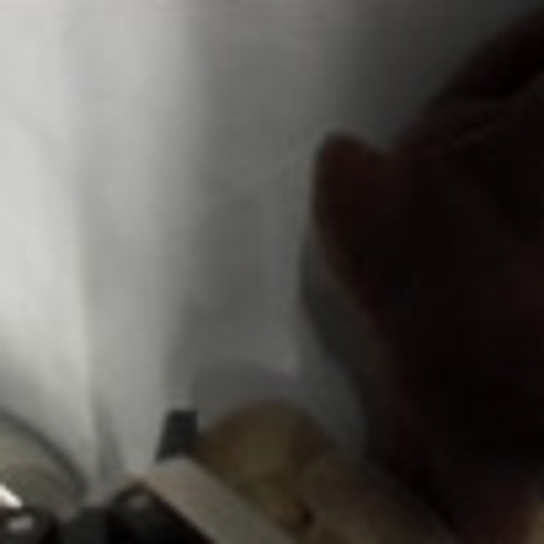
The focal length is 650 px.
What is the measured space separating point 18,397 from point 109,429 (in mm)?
29

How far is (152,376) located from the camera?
190mm

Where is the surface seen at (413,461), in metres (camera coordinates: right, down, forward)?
(0.032, 0.043, 0.144)

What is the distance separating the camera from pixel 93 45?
0.592 ft

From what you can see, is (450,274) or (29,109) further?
(29,109)

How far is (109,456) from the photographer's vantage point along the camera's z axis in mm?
193

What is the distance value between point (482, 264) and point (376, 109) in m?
0.06

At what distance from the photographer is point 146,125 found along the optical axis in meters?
0.18

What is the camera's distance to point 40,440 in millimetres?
193

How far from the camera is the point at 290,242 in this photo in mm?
186

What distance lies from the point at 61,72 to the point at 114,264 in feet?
0.18

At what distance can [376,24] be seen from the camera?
180mm

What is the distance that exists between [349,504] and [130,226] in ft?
0.32

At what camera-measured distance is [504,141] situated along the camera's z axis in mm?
144

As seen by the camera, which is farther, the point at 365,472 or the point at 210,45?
the point at 210,45

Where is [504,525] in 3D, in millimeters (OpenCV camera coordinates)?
(51, 56, 140)

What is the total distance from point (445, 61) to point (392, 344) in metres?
0.08

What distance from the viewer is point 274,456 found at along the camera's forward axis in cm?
15.6

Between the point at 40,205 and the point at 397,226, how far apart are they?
0.10 meters

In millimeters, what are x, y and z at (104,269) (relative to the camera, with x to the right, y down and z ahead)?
(-49, -1, 187)

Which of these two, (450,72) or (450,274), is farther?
(450,72)
